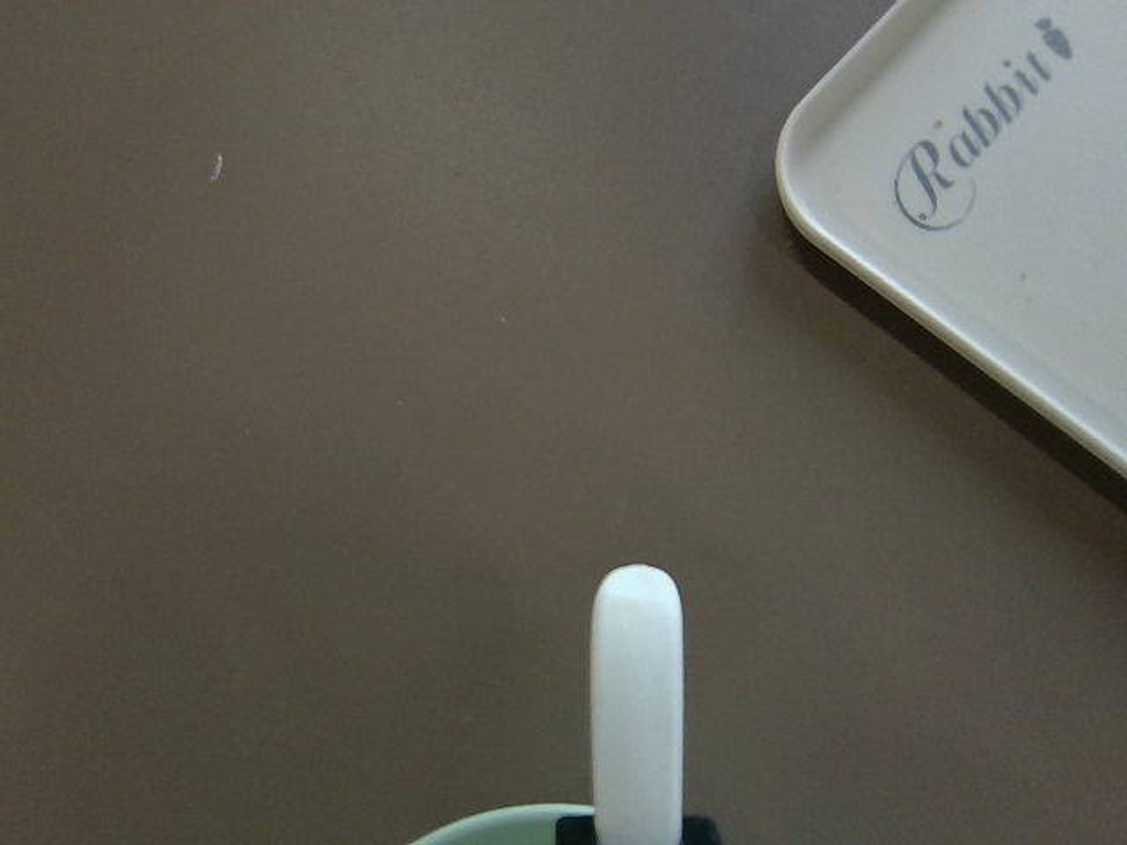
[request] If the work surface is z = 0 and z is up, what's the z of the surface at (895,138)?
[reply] 0 mm
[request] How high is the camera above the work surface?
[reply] 254 mm
